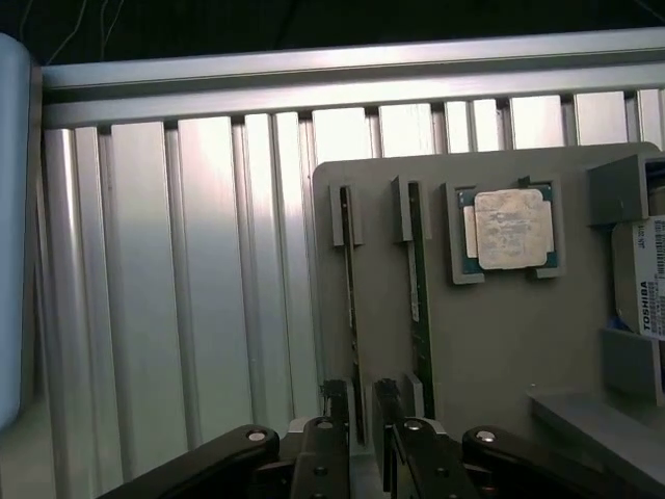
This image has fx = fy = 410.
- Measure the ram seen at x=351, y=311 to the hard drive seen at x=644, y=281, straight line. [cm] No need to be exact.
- 15 centimeters
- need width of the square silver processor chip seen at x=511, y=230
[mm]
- 42 millimeters
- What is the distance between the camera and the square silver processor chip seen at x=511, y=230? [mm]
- 223 millimeters
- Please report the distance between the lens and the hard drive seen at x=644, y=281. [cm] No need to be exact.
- 21 centimeters
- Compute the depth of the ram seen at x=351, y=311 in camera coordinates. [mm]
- 230 millimeters
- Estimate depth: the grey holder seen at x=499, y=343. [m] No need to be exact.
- 0.24 meters
